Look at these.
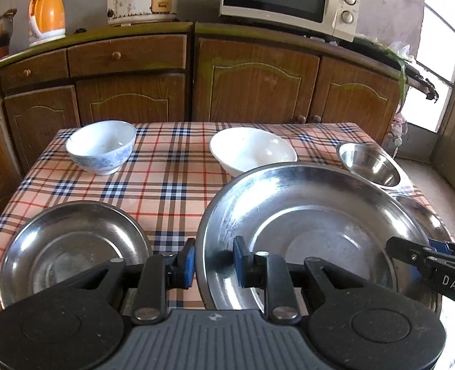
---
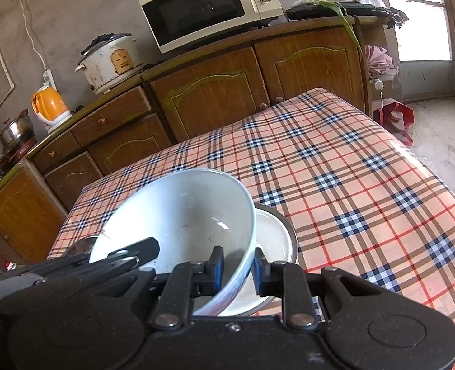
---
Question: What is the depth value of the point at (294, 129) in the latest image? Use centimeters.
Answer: 54.5 cm.

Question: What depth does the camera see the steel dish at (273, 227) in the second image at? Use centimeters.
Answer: 27.9 cm.

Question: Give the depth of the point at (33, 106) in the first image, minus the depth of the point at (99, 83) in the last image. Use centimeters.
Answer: -24.7 cm.

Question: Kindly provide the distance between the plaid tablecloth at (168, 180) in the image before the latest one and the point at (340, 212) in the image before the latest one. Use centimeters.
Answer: 27.9 cm.

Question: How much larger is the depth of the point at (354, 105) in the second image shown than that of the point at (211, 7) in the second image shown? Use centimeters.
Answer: 12.4 cm.

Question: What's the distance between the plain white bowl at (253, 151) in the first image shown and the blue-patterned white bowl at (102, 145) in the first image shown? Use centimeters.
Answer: 29.3 cm.

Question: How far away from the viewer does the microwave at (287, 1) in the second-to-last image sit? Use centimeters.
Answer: 55.0 cm.

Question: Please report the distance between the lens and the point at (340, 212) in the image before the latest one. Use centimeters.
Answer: 20.9 cm.

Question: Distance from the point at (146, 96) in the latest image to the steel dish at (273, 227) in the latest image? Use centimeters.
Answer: 69.7 cm.

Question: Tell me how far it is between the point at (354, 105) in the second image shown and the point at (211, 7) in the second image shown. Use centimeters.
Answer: 63.4 cm.

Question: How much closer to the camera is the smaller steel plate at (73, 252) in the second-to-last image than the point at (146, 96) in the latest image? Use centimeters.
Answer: 50.1 cm.

